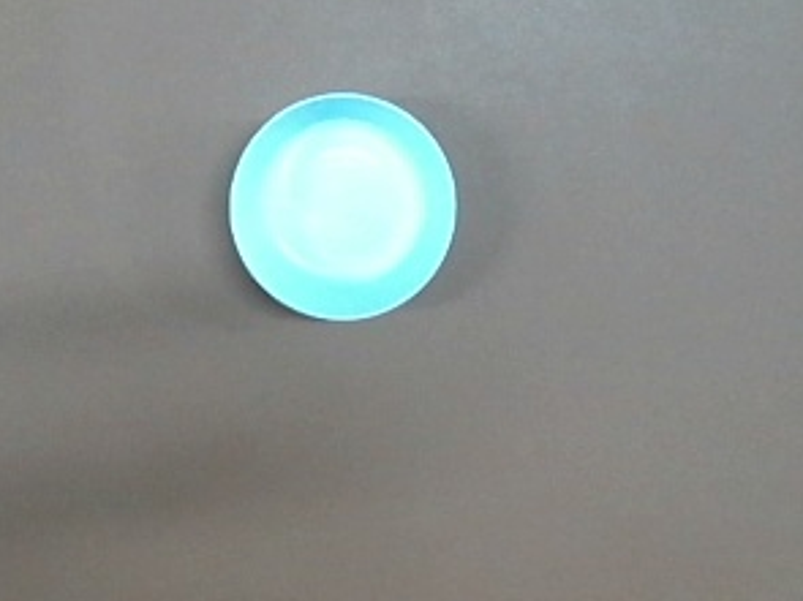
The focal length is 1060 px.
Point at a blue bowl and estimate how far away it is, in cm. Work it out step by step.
Location: (344, 205)
Edges: (261, 127), (423, 288)
Size in the image = √((423 − 261)² + (288 − 127)²) = 228 px
True size ≈ 12.4 cm
Distance = focal length × true size / size in the image = 1060 × 12.4 / 228 = 57.6 cm
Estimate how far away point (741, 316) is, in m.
0.609
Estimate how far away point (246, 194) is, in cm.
57.9
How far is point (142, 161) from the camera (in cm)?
59.9
